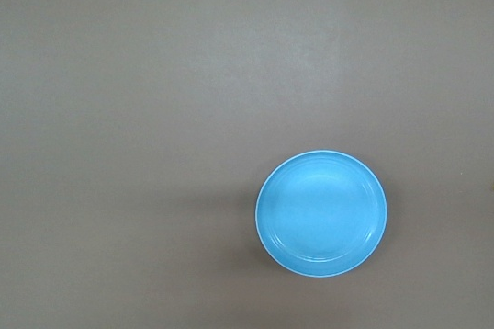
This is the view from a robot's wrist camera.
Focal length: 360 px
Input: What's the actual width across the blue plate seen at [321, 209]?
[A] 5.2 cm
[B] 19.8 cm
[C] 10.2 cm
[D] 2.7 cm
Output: B
